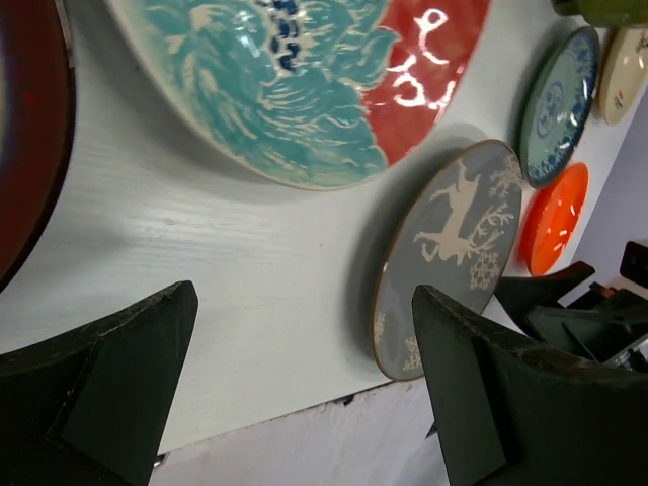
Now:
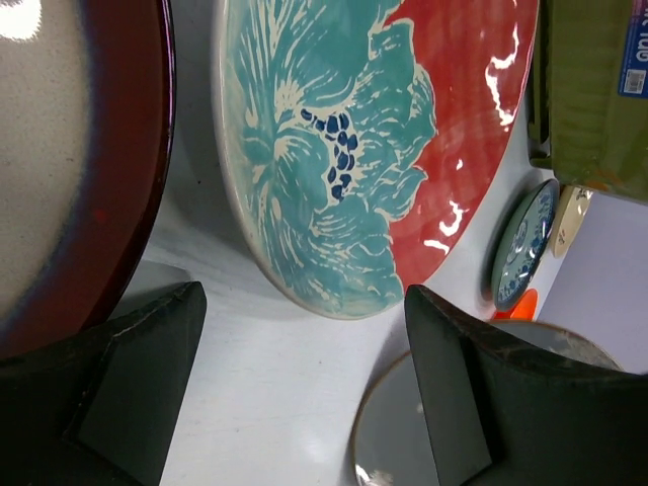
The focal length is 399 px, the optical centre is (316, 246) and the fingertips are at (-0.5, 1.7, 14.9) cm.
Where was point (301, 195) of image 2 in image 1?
[241, 68]
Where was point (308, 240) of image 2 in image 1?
[258, 113]
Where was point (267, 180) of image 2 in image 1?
[190, 52]
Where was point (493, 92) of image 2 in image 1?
out of view
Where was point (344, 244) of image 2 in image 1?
[307, 117]
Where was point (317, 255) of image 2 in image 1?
[273, 128]
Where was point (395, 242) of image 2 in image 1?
[371, 112]
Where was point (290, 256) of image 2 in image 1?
[236, 128]
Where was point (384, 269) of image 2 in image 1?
[361, 141]
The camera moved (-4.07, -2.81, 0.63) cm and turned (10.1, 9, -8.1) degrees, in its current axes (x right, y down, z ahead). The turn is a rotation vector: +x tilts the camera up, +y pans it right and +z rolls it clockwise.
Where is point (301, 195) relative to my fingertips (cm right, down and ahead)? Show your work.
Match in image 1: (241, 68)
Lens distortion: small
Corrected for the turn = (241, 68) rotated by (-10.1, -9, 8.1) degrees = (201, 129)
Parallax in x = 201 - 301 = -100 px
Pixels from centre = 201 - 316 = -115 px
Depth = (focal length * move right - pixels from centre * move ahead) / parallax = (399 * (-4.07) - (-115) * 0.63) / (-100) = (-1623.93 - (-72.45)) / (-100) = -1551.48 / (-100) = 15.5 cm
Right of the camera = (x - centre x) * depth / focal length = (301 - 316) * 15.5 / 399 = -0.6 cm
Down from the camera = (y - centre y) * depth / focal length = (195 - 246) * 15.5 / 399 = -2.0 cm
From the fingertips = (right, down, depth) - fingertips = (-0.6, -2.0, 15.5) - (-0.5, 1.7, 14.9) = (-0.1, -3.7, 0.6) cm
If I closed now, would that point be between the fingertips? no
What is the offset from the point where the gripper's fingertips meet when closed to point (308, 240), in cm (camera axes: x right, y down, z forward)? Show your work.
Match in image 1: (258, 113)
Lens distortion: small
Corrected for the turn = (258, 113) rotated by (-10.1, -9, 8.1) degrees = (211, 173)
Parallax in x = 211 - 308 = -97 px
Pixels from centre = 211 - 316 = -105 px
Depth = (focal length * move right - pixels from centre * move ahead) / parallax = (399 * (-4.07) - (-105) * 0.63) / (-97) = (-1623.93 - (-66.15)) / (-97) = -1557.78 / (-97) = 16.1 cm
Right of the camera = (x - centre x) * depth / focal length = (308 - 316) * 16.1 / 399 = -0.3 cm
Down from the camera = (y - centre y) * depth / focal length = (240 - 246) * 16.1 / 399 = -0.2 cm
From the fingertips = (right, down, depth) - fingertips = (-0.3, -0.2, 16.1) - (-0.5, 1.7, 14.9) = (0.2, -1.9, 1.2) cm
If I closed now, would that point be between the fingertips? no
